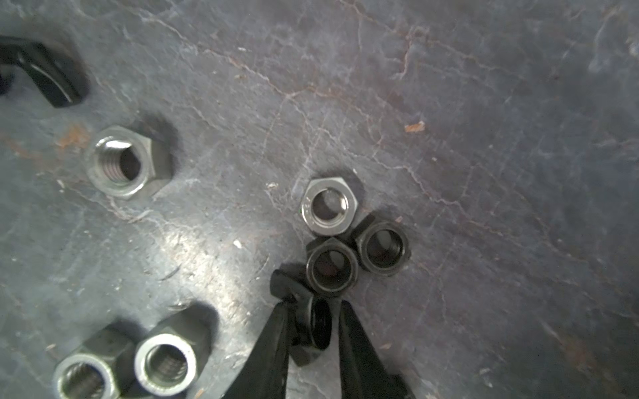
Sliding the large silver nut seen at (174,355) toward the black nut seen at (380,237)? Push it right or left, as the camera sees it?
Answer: right
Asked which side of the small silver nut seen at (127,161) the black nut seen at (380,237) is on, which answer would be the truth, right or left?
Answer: right
